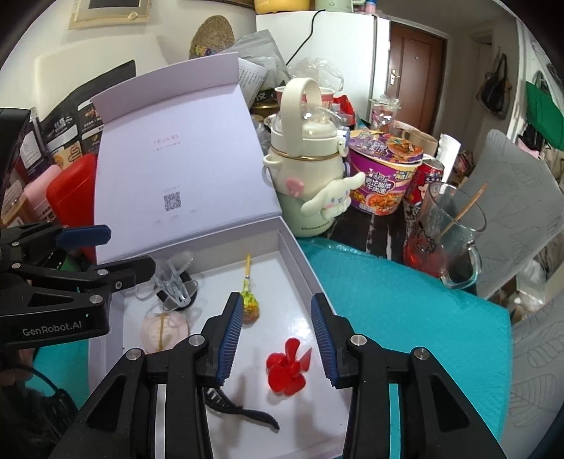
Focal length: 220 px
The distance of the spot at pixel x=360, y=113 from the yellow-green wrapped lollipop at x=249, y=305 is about 79.1 cm.
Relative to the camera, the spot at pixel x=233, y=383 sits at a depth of 16.2 cm.
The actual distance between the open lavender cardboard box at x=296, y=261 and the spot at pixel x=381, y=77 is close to 78.0 cm.
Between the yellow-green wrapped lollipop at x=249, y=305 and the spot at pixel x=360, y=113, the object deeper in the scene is the spot at pixel x=360, y=113.
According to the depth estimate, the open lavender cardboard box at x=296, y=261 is 21.0 cm from the camera.
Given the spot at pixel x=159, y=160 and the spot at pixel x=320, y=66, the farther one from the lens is the spot at pixel x=320, y=66.
